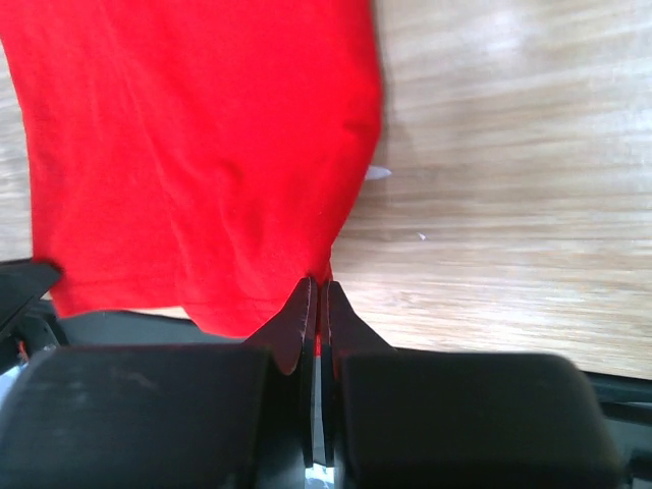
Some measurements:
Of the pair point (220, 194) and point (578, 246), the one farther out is point (220, 194).
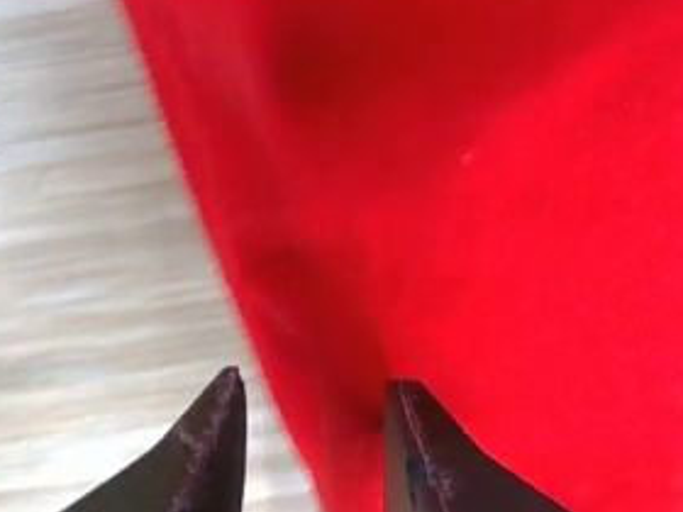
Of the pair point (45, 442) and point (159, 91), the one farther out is point (45, 442).
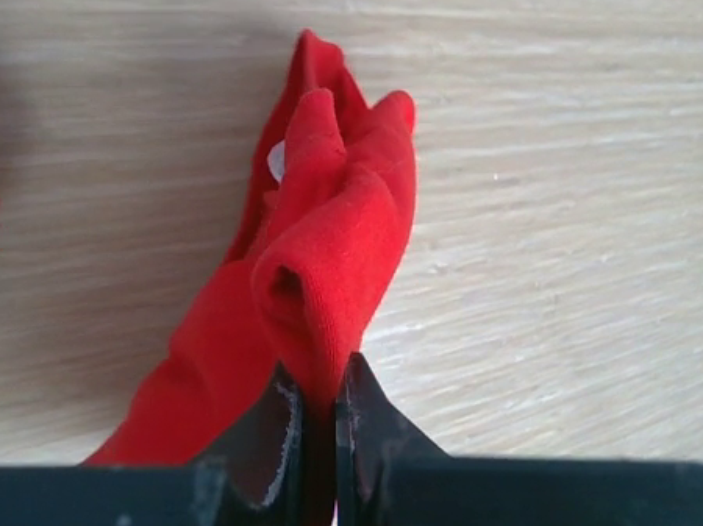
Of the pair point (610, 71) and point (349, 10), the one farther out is point (610, 71).
